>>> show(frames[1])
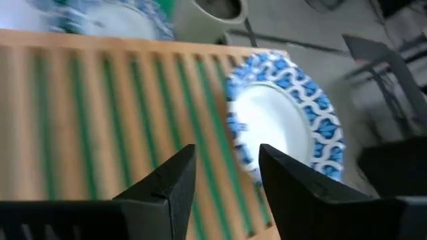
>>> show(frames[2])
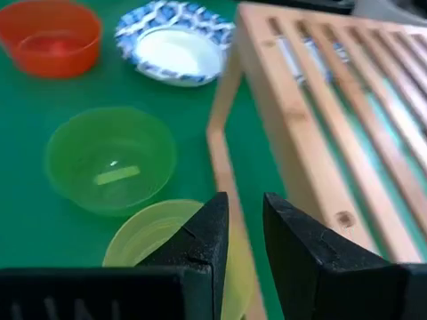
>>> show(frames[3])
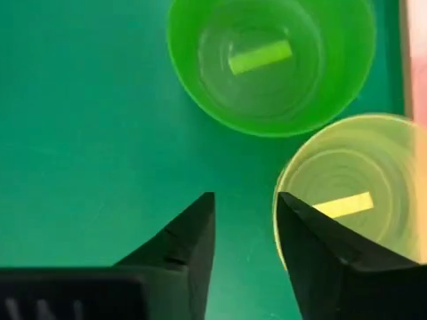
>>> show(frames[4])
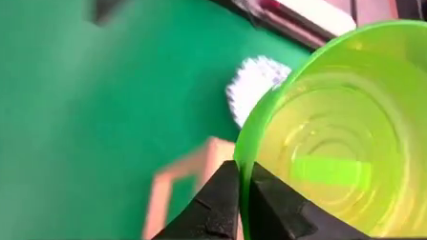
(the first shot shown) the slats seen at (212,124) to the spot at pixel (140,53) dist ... 11.6 cm
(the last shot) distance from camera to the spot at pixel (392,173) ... 16.3 cm
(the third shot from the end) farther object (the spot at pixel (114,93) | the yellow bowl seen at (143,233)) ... The spot at pixel (114,93)
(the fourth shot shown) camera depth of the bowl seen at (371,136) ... 16.1 cm
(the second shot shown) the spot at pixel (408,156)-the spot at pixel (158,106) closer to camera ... The spot at pixel (408,156)
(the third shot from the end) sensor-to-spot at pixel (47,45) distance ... 40.4 cm
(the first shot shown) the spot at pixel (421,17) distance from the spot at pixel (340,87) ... 205.5 cm
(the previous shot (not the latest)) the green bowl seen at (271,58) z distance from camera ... 20.3 cm
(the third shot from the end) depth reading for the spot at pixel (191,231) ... 7.3 cm
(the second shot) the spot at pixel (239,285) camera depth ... 26.3 cm
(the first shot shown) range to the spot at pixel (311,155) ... 28.0 cm
